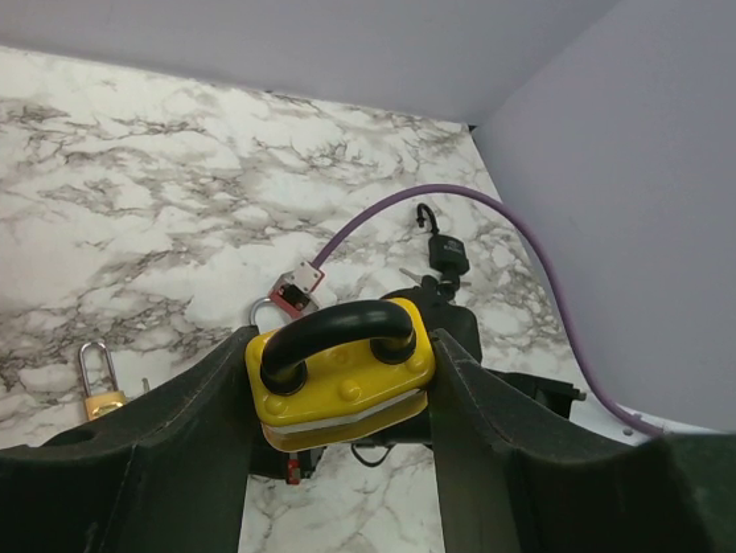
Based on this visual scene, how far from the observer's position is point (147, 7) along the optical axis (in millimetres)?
529

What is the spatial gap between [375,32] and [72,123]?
0.384 m

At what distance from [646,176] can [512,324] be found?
0.990 ft

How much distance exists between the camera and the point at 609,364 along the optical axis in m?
0.842

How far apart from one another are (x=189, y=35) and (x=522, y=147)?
59.6cm

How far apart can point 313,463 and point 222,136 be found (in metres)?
0.402

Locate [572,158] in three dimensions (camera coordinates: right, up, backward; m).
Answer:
(0.342, 0.197, -0.860)

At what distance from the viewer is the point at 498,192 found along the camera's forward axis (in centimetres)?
97.5

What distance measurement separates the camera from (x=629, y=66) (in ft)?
2.555

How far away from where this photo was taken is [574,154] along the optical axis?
858mm

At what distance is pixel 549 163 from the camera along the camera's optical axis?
0.894 meters

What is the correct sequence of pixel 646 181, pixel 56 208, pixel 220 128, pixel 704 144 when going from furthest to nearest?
1. pixel 646 181
2. pixel 704 144
3. pixel 220 128
4. pixel 56 208

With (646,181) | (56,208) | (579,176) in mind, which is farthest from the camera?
(579,176)

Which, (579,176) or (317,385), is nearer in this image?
(317,385)

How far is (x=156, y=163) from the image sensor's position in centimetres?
54.9

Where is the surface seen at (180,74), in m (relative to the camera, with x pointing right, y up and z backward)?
(-0.227, 0.244, -0.622)

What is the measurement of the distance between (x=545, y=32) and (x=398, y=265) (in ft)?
1.456

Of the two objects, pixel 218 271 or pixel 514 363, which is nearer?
pixel 218 271

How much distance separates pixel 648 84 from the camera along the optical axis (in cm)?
76.2

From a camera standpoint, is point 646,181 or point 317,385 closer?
point 317,385

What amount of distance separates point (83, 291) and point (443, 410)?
432 millimetres

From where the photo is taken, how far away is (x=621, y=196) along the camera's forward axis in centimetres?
80.5

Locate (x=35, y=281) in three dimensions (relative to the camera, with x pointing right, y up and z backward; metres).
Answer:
(-0.280, -0.004, -0.431)
